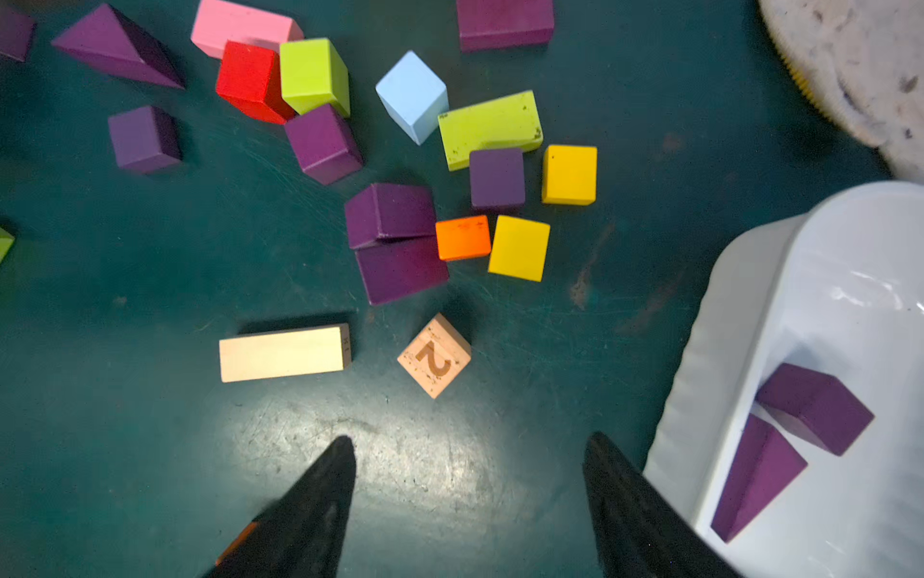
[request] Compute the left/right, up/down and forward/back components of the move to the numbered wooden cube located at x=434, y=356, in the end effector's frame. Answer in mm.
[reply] 16 millimetres left; 30 millimetres down; 78 millimetres forward
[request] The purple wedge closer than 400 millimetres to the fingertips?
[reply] yep
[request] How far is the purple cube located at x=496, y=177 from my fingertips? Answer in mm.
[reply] 134 millimetres
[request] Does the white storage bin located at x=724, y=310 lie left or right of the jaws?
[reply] right
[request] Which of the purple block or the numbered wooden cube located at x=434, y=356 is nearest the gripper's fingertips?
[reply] the numbered wooden cube
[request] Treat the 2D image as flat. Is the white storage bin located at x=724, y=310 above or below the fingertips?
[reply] above
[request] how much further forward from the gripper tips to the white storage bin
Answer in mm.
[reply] 84 millimetres
